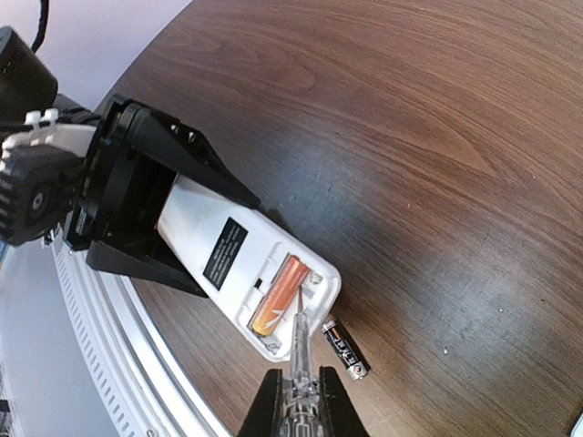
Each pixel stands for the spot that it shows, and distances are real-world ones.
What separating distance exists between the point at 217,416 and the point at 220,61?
386 mm

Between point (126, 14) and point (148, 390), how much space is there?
0.630 m

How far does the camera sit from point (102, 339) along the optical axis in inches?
10.93

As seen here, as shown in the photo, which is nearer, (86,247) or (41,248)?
(86,247)

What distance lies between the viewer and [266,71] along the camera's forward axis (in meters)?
0.308

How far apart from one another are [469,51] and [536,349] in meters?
0.242

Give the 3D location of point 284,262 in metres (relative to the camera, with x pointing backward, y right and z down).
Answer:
(-0.140, -0.005, 0.021)

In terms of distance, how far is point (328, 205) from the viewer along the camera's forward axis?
8.86 inches

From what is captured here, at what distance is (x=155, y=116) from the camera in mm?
144

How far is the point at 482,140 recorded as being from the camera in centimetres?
19.2

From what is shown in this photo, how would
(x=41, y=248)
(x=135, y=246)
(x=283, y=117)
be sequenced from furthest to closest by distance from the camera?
(x=41, y=248)
(x=283, y=117)
(x=135, y=246)

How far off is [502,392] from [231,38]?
465 mm

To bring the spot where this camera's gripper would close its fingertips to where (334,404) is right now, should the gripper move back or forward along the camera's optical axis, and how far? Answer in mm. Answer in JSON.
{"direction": "back", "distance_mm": 24}

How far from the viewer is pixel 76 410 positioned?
0.264 metres

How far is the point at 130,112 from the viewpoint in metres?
0.143

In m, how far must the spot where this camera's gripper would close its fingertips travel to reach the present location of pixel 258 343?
0.053

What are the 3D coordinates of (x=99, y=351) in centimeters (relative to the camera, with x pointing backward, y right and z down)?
(-27.3, -21.8, 15.0)

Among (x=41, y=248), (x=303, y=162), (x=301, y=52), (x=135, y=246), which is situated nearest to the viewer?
(x=135, y=246)

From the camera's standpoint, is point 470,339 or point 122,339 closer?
point 470,339

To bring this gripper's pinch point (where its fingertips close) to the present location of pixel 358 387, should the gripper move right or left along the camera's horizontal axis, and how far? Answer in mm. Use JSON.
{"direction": "right", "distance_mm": 38}

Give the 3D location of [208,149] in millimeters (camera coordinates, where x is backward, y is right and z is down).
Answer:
(-184, -55, -42)

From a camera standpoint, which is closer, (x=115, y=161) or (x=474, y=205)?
(x=115, y=161)

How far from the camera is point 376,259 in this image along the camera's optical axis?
197 millimetres

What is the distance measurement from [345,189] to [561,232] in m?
0.158

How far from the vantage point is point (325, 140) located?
0.803ft

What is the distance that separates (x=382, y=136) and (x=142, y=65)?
471mm

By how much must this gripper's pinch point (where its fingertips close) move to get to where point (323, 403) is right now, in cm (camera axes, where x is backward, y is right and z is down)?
(2.1, 0.6, -0.6)
